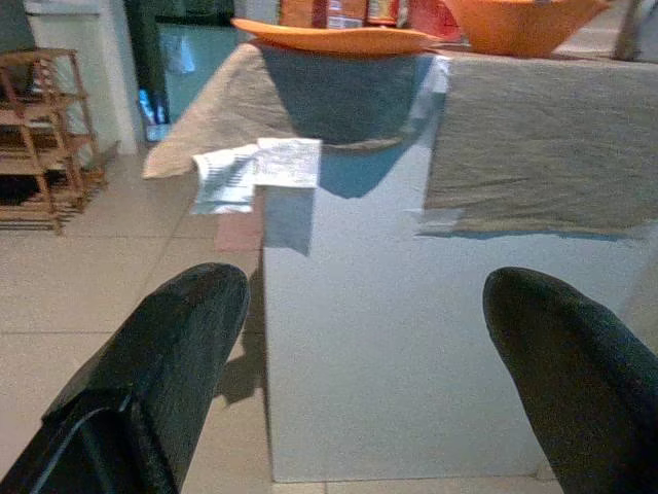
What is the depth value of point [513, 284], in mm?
I'd estimate 91 mm.
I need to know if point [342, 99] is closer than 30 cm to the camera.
No.
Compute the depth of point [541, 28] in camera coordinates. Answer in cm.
Maybe 45.3 cm.
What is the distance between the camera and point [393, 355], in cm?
I'd estimate 67.4 cm.
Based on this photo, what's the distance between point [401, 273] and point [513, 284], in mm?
About 502 mm.
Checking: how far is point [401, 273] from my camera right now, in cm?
Depth: 58.9 cm.
